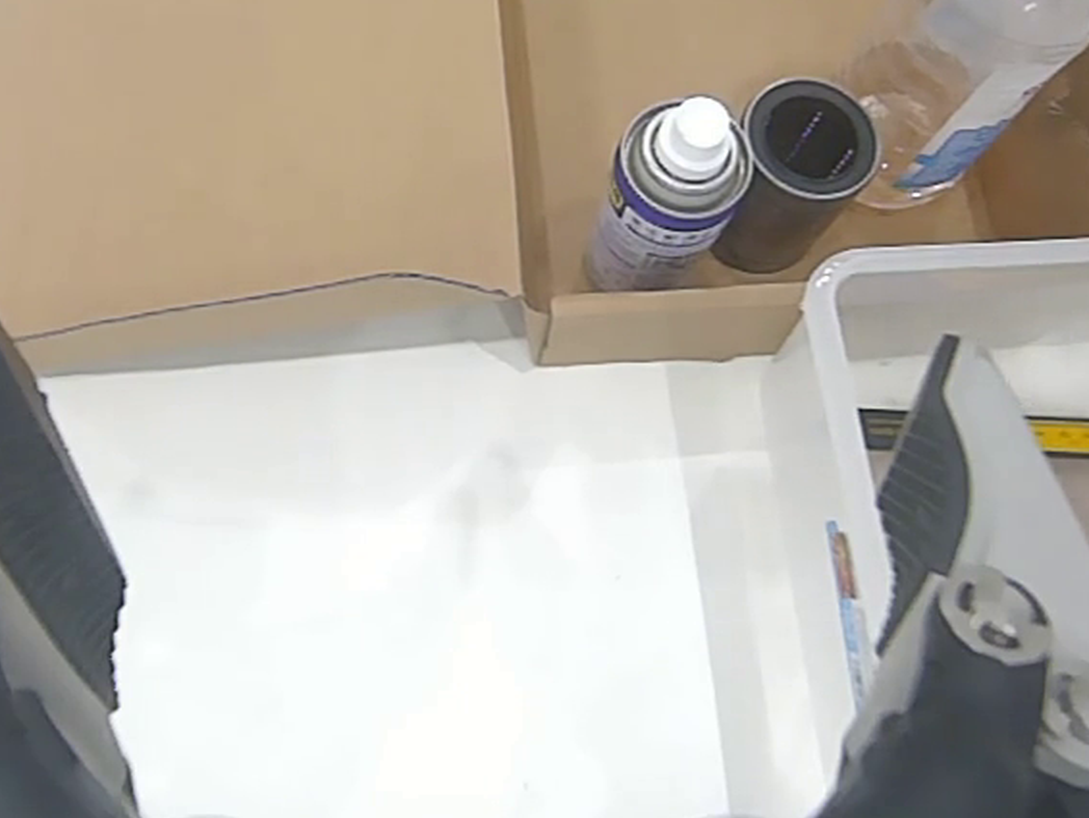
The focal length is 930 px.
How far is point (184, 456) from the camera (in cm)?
36.0
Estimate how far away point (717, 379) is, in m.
0.372
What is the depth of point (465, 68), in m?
0.348
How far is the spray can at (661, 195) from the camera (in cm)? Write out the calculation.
Real span ≈ 4.0 cm
Edge pixels: (612, 181), (730, 215)
Span in pixels = sqrt((730 - 612)^2 + (215 - 181)^2) = 123 px
Depth = focal length * real span / span in pixels = 930 * 4.0 / 123 = 30.2 cm
